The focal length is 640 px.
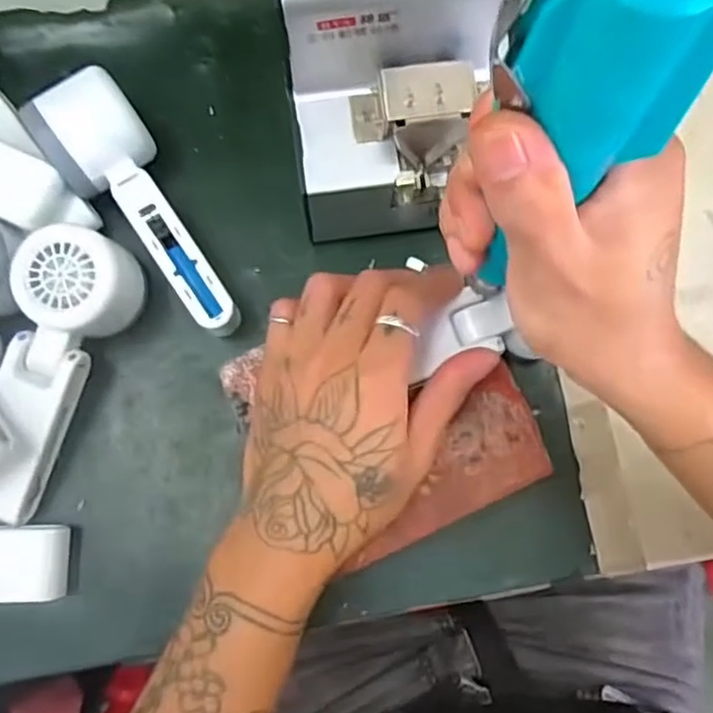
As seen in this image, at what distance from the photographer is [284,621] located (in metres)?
0.29

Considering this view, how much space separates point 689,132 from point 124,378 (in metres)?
0.39

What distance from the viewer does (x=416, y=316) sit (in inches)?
11.77

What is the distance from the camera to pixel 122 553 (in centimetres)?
38.8

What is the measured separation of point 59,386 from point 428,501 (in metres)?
0.21

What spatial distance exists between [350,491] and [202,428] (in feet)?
0.45

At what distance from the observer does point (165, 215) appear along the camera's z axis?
36.2 centimetres

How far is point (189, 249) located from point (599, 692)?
0.43 meters

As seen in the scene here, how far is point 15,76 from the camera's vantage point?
421mm

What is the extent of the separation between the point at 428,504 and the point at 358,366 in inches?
3.88

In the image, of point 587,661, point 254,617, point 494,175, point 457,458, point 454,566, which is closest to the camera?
point 494,175

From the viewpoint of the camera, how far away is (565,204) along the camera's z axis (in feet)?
0.64

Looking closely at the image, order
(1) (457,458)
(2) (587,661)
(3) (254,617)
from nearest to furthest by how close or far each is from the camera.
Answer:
(3) (254,617) → (1) (457,458) → (2) (587,661)

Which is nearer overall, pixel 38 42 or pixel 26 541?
pixel 26 541

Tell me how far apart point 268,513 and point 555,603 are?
1.082 ft

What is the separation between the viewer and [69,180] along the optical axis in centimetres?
36.4

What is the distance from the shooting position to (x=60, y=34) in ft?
1.37

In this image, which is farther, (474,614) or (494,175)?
(474,614)

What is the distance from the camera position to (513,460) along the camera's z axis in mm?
346

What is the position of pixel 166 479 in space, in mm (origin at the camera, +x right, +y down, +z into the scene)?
(-115, 74, 388)

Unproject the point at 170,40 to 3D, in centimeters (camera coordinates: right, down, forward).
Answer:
(-12.1, -20.5, 42.1)

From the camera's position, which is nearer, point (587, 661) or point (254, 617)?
point (254, 617)

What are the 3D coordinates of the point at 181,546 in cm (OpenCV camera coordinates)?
(-10.7, 11.6, 39.3)
